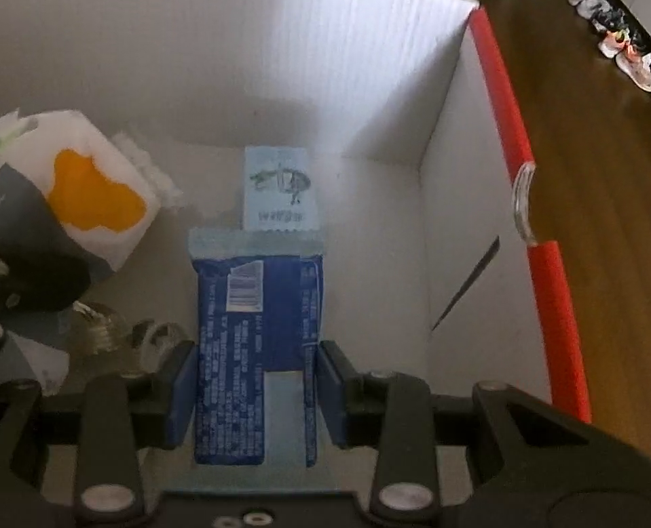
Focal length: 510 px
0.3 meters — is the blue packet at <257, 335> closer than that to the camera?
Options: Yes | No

Yes

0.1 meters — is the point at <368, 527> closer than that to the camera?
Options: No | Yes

Yes

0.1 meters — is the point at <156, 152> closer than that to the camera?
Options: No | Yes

No

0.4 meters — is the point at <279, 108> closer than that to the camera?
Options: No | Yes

Yes

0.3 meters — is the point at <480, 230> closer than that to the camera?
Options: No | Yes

Yes

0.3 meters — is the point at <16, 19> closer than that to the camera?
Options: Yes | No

Yes

